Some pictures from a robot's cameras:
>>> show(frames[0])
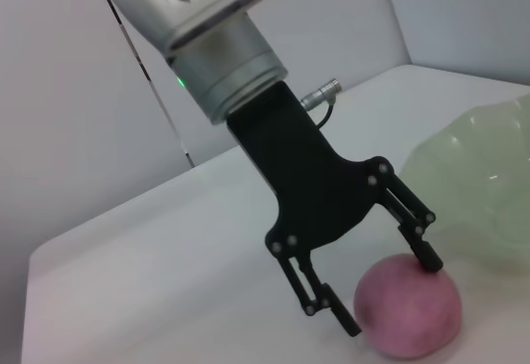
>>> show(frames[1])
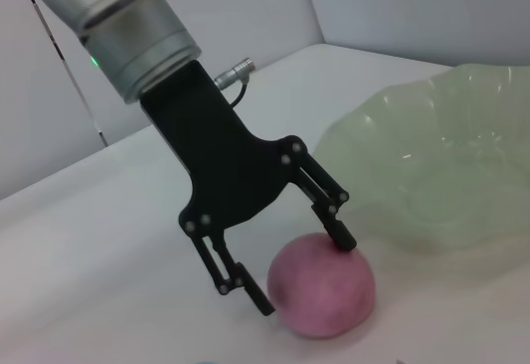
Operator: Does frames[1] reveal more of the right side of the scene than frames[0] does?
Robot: Yes.
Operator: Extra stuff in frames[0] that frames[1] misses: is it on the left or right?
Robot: Left.
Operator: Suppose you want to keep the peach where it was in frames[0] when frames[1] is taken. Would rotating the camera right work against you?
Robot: Yes.
